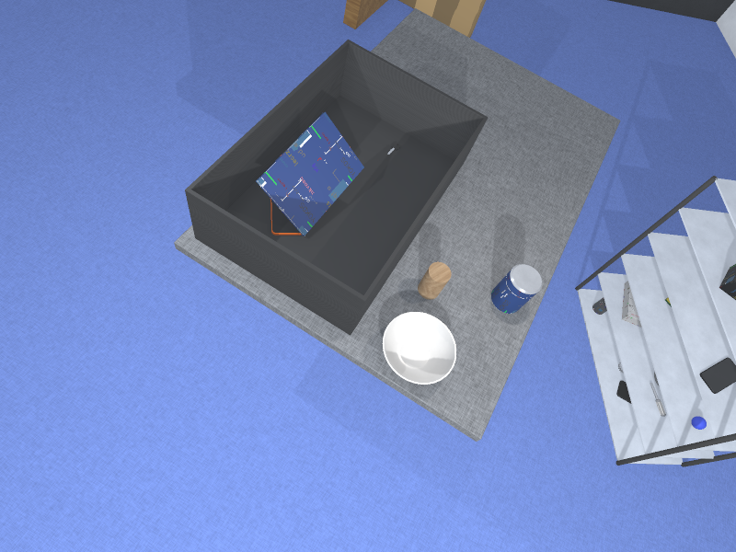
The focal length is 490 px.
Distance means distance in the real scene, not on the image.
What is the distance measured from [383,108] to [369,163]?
0.568 feet

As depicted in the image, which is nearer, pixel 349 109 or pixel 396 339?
pixel 396 339

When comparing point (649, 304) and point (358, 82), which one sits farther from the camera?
point (649, 304)

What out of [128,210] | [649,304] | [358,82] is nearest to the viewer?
[358,82]

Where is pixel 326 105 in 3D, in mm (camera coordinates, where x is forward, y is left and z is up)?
(1307, 112, 456)

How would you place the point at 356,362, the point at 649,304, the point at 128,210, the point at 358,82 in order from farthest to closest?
1. the point at 128,210
2. the point at 649,304
3. the point at 358,82
4. the point at 356,362

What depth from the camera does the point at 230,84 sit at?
2.278m

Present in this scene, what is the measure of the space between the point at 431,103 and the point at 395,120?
134 millimetres

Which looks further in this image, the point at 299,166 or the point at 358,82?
the point at 358,82

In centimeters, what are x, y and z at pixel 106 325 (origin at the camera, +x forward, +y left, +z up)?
(164.6, 88.1, -16.6)

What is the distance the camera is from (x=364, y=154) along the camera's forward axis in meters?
1.272

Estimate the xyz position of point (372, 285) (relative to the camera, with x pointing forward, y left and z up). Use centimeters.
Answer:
(89.9, -0.8, -1.8)

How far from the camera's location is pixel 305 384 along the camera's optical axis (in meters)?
1.680

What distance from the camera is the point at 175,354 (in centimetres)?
164.3

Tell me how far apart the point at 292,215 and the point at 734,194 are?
51.26 inches

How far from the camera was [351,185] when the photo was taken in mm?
1215

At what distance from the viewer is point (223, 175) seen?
1.006 m

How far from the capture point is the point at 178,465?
1487 millimetres

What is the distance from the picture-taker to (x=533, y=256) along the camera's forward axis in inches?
48.10

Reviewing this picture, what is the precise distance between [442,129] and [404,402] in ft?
3.088

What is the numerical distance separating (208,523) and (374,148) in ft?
3.853

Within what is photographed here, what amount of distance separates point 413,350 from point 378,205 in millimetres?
378

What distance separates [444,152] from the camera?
4.322 feet
